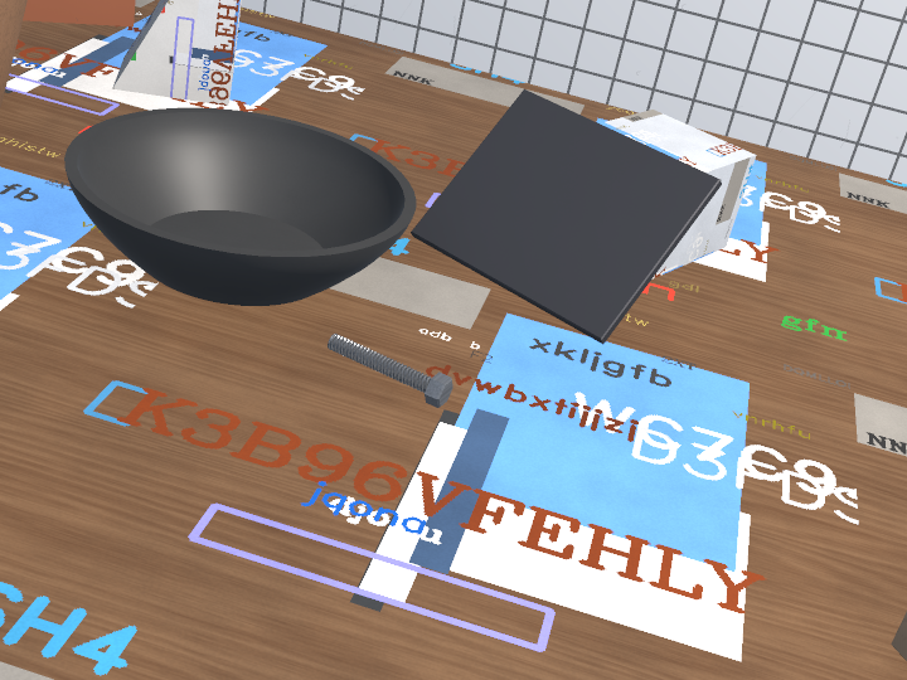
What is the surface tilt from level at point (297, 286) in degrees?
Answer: 50
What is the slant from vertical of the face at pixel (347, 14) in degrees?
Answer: 0
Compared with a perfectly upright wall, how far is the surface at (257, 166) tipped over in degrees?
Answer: 40
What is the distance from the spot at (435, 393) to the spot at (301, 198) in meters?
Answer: 0.13
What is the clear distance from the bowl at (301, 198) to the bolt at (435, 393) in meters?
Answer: 0.02
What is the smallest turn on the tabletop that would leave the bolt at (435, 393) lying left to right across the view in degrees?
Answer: 29
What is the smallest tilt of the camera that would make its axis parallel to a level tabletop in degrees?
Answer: 29
